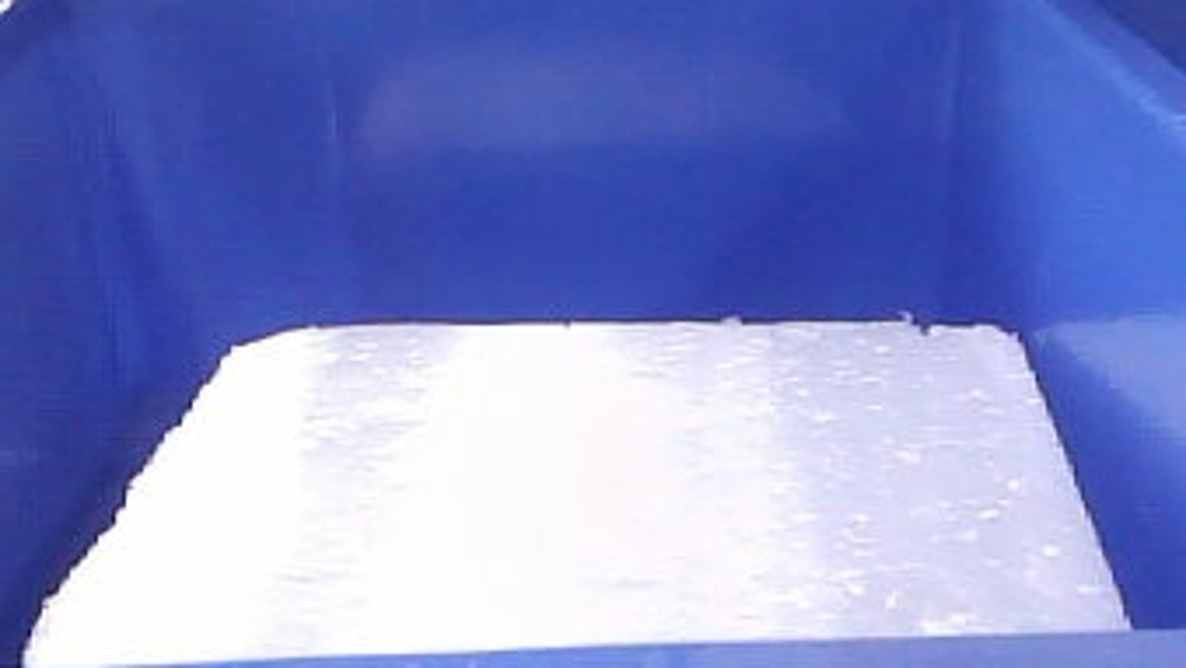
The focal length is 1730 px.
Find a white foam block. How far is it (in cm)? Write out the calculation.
Pixel: (376, 491)
Edges: (129, 499), (1069, 466)
Apparent size = sqrt((1069 - 129)^2 + (499 - 466)^2) = 941 px
Real size ≈ 24.6 cm
Depth = focal length * real size / apparent size = 1730 * 24.6 / 941 = 45.2 cm
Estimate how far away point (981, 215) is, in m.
0.573
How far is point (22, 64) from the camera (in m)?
0.561
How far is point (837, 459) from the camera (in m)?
0.448
